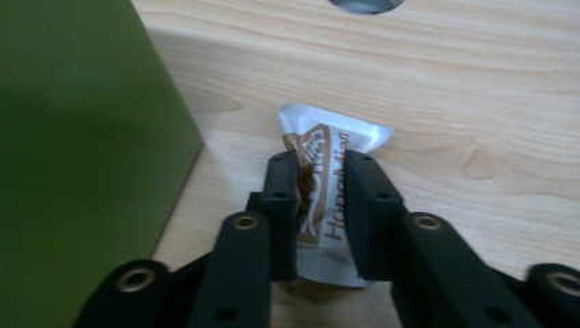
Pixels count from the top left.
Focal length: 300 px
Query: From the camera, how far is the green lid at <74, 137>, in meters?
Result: 0.065
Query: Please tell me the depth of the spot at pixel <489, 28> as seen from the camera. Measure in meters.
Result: 0.159
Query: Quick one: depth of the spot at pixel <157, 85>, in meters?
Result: 0.089
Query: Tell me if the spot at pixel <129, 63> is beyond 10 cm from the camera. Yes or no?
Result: No.
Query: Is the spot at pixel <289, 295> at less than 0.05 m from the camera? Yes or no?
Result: No.
